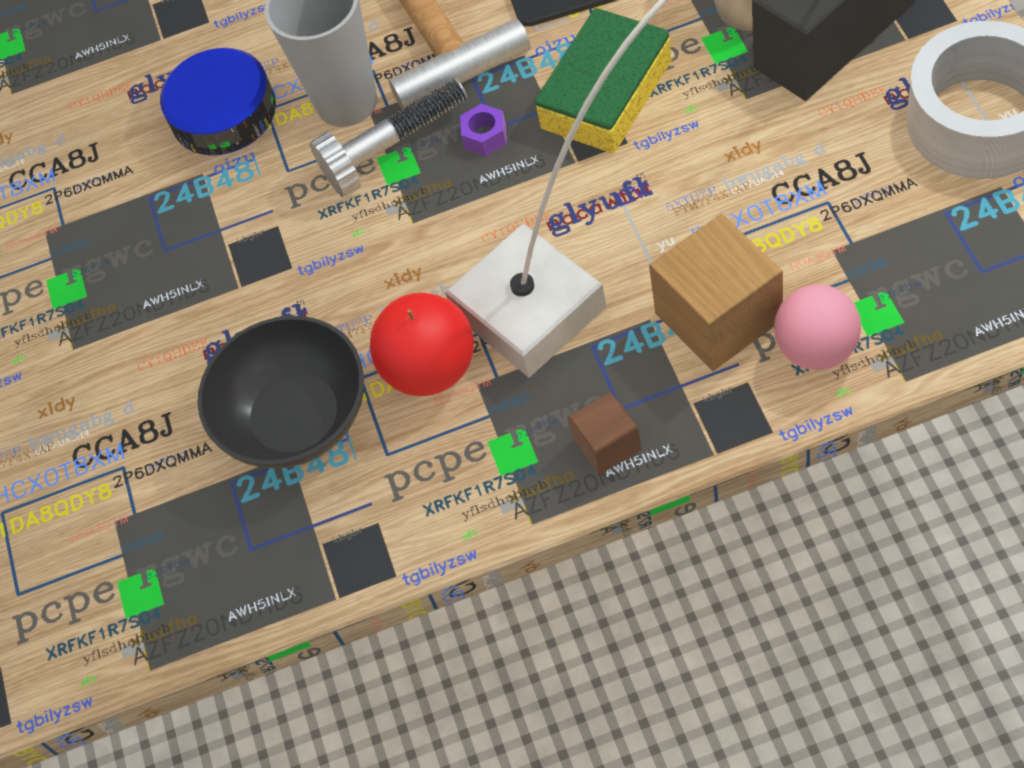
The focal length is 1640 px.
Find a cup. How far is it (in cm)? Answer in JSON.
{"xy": [327, 55], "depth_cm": 118.9}
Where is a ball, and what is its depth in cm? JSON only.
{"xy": [817, 327], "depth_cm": 106.1}
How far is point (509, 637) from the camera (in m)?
1.785
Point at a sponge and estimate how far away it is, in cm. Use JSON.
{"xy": [618, 87], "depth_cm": 120.7}
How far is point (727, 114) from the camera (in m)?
1.223
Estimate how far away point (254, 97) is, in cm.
125.3
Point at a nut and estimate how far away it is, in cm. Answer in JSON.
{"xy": [481, 120], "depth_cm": 124.5}
